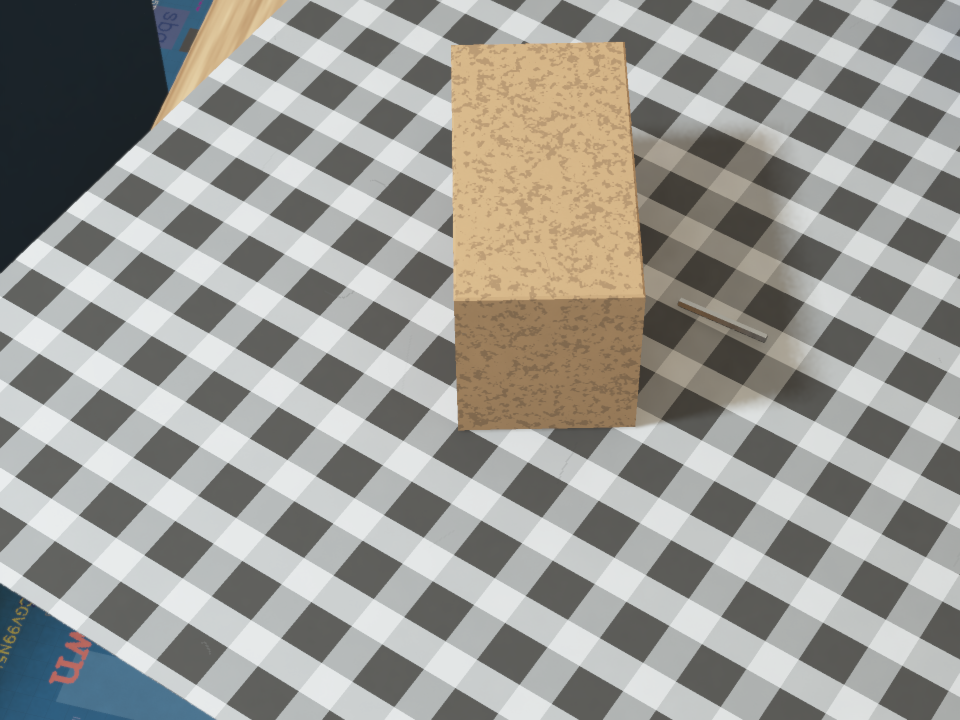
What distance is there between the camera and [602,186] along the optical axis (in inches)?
28.72

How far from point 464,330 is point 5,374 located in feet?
0.595

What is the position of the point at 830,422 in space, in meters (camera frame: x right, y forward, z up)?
(0.126, 0.760, -0.022)

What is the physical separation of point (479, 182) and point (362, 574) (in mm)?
141

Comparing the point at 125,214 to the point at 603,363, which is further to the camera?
the point at 125,214

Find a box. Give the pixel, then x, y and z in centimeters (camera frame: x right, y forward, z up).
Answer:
[545, 237], at (2.2, 71.6, 4.1)

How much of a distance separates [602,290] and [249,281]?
163 millimetres

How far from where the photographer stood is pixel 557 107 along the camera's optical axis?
75.3 centimetres

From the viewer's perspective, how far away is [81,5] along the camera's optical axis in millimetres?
1620

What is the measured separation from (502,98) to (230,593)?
7.85 inches

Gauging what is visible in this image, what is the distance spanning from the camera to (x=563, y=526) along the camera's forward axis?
0.734 metres

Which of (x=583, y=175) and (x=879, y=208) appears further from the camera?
(x=879, y=208)

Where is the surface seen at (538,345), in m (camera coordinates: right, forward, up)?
(0.020, 0.720, 0.005)

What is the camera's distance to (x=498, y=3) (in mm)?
894

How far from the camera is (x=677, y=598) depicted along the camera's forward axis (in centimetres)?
71.6

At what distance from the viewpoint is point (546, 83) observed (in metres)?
0.760

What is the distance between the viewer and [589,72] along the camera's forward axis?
76.3 centimetres
